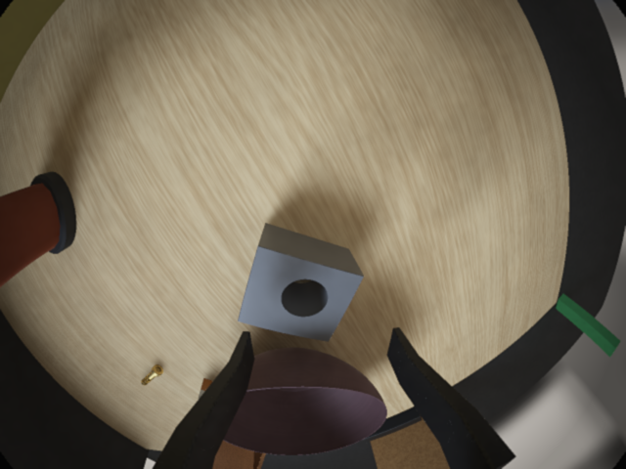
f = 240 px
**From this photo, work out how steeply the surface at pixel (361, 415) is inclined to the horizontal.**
71 deg

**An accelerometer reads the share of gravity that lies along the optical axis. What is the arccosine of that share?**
21 deg

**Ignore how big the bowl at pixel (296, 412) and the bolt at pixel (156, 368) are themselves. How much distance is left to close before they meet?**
98 millimetres

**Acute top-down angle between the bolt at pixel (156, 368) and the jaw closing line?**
43 deg

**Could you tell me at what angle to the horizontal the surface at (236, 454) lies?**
90 deg

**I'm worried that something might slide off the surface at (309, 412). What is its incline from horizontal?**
53 deg

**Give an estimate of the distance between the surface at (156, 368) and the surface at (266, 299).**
229 millimetres

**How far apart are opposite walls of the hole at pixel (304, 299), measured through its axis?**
32 millimetres

